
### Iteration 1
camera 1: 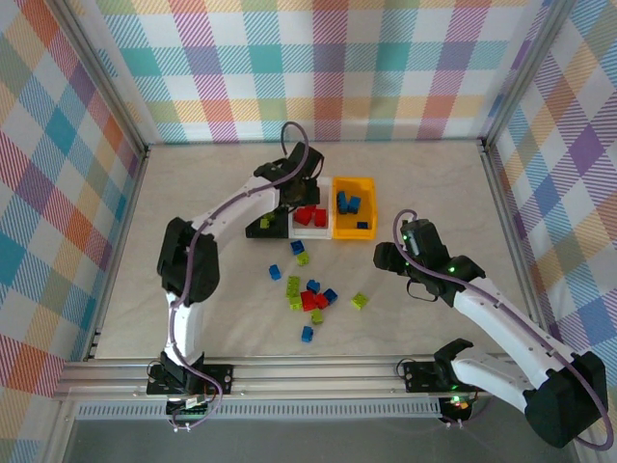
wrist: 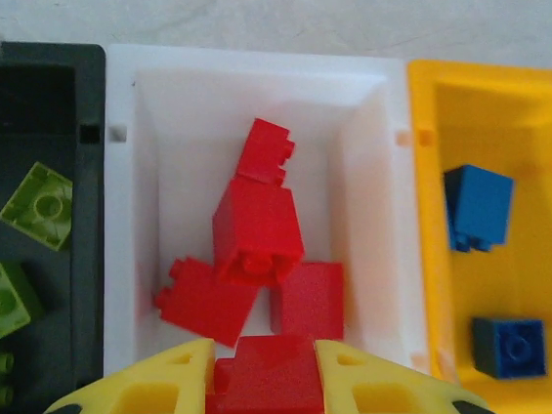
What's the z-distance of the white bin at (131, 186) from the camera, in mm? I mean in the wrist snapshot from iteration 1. 138
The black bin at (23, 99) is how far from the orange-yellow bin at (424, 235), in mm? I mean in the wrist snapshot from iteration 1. 177

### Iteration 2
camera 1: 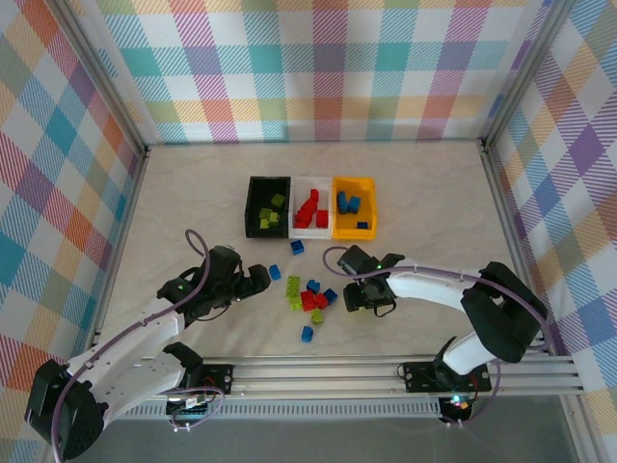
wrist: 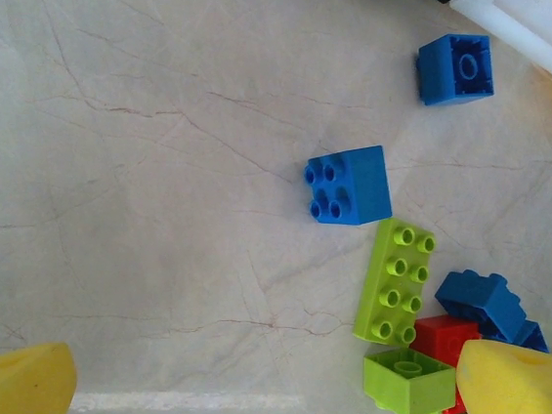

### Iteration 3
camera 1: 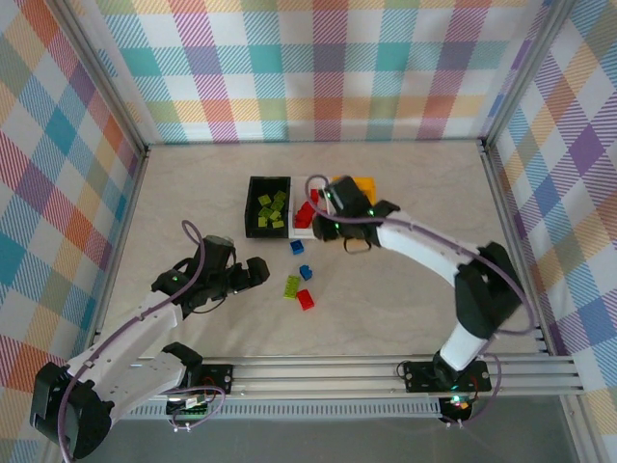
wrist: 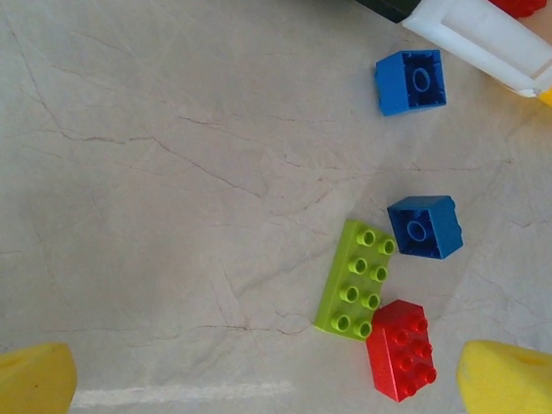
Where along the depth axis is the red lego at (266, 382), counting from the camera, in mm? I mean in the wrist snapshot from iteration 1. 75
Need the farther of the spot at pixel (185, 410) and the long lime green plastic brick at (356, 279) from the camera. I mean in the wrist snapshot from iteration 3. long lime green plastic brick at (356, 279)
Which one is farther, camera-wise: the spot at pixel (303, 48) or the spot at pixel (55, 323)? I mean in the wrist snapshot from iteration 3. spot at pixel (303, 48)
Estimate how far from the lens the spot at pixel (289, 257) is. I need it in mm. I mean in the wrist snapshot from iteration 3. 205
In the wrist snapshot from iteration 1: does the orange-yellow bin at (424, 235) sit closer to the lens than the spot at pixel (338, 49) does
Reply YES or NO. YES.
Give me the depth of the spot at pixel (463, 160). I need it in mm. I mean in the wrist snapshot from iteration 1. 244
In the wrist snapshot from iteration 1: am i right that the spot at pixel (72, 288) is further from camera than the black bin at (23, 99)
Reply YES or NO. NO.
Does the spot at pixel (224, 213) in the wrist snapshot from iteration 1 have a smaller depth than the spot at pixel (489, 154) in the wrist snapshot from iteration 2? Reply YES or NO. YES.
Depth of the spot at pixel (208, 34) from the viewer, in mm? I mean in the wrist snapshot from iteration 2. 165
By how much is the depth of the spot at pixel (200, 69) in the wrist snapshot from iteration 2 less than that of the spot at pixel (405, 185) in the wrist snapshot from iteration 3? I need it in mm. 81
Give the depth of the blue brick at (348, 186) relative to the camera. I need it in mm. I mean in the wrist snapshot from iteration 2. 162
